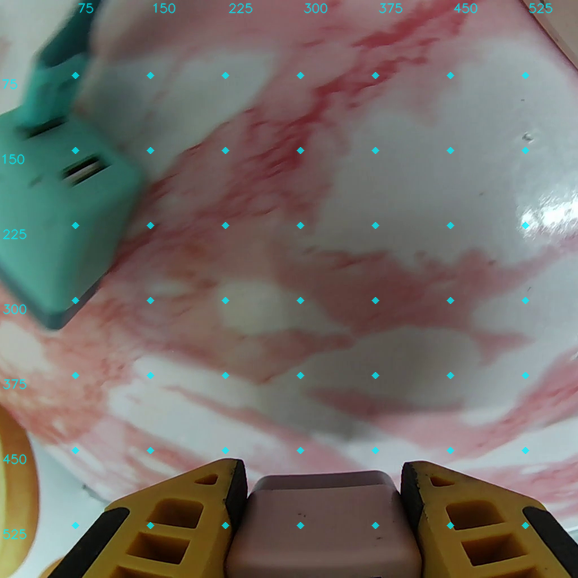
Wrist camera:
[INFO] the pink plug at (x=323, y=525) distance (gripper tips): 1 inch
